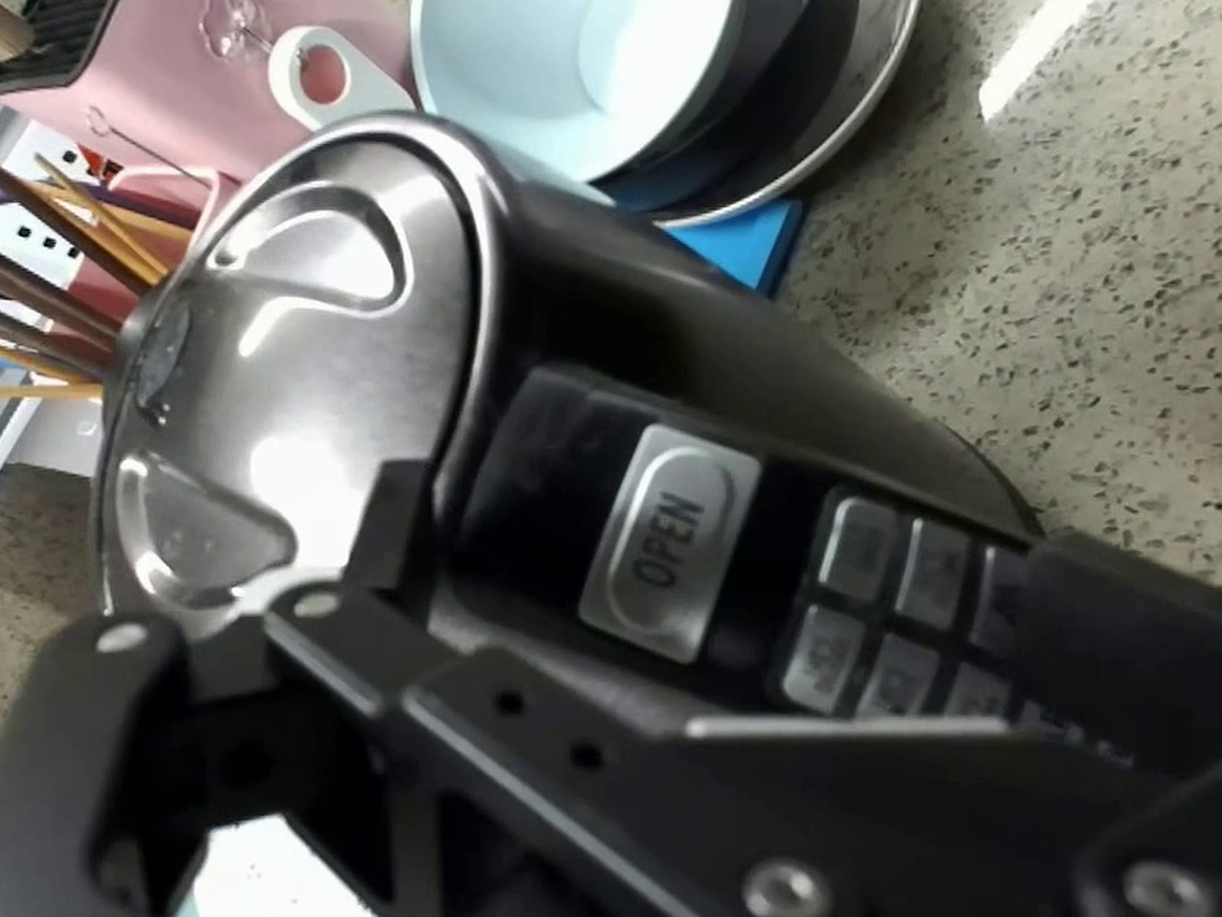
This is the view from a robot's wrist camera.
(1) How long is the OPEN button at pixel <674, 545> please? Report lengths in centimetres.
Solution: 3 centimetres.
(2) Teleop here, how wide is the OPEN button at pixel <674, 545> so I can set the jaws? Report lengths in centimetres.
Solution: 2 centimetres.
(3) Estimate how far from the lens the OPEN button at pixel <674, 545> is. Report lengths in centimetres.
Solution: 15 centimetres.
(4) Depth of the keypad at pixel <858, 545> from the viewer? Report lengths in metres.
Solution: 0.15 metres.
